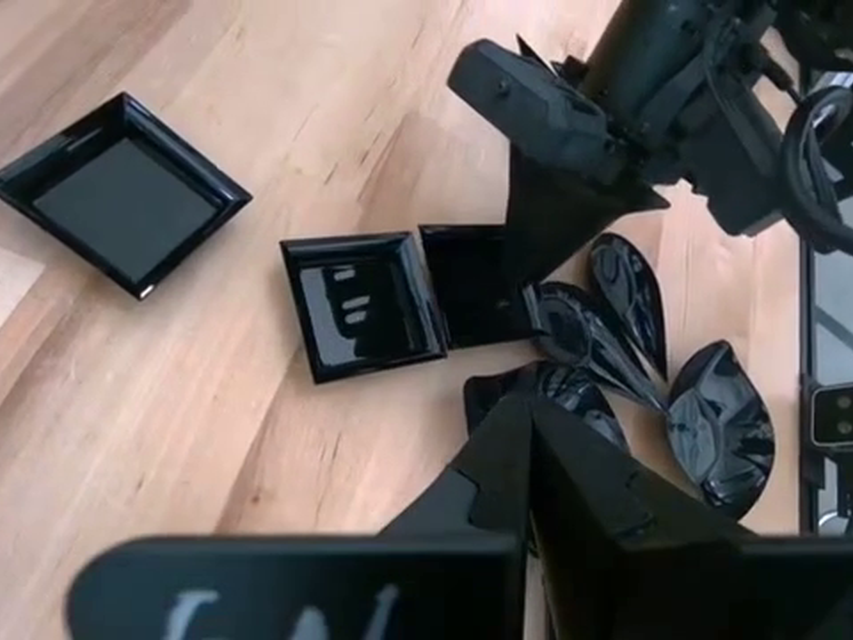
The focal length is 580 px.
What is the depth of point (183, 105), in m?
0.250
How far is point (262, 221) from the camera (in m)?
0.252
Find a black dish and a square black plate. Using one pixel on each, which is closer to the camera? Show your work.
Black dish: pixel (486, 308), depth ≈ 28.8 cm
Square black plate: pixel (123, 192), depth ≈ 22.1 cm
Comparison: 22.1 < 28.8
Answer: square black plate
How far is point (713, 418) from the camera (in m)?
0.324
